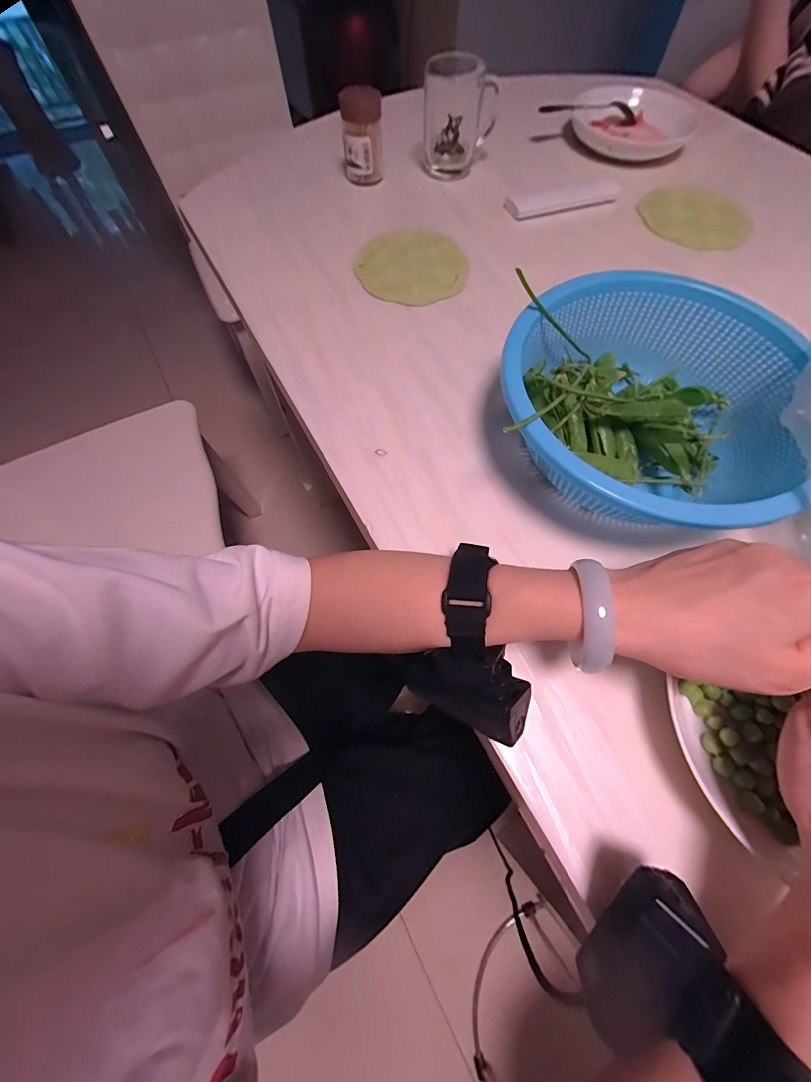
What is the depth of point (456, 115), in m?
0.464
